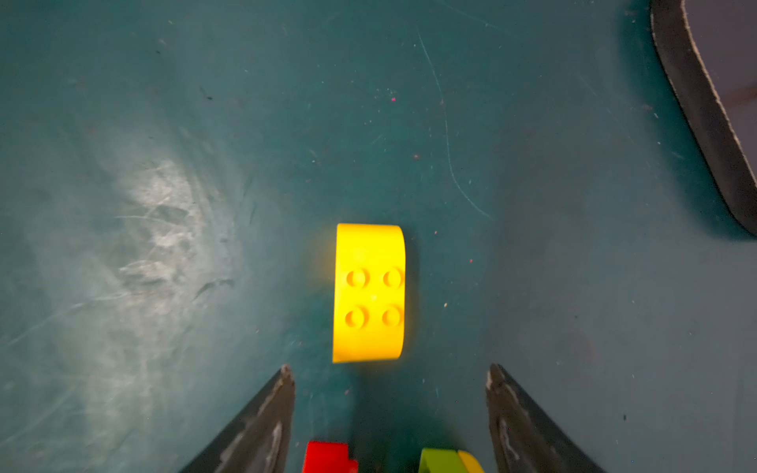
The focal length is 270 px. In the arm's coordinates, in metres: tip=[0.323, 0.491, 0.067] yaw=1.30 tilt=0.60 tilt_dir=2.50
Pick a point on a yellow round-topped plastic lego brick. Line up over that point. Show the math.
Yellow round-topped plastic lego brick: pixel (368, 292)
Going straight down, the gripper lands at: (372, 358)
Error right in the picture ~ -0.003 m
Error up in the picture ~ 0.028 m
Picture right, in the arm's axes = (cos(yaw), sin(yaw)) = (cos(1.30), sin(1.30)) = (0.267, 0.964)
Picture up, in the arm's axes = (-sin(yaw), cos(yaw)) = (-0.964, 0.267)
Move = error right * picture right + error up * picture up = -0.003 * (0.267, 0.964) + 0.028 * (-0.964, 0.267) = (-0.028, 0.005) m
New position = tip + move = (0.323, 0.491) + (-0.028, 0.005) = (0.295, 0.496) m
Distance to move = sqrt((-0.028)**2 + 0.005**2) = 0.028 m
Lined up already (within 0.02 m)? 0.028 >= 0.02, so no
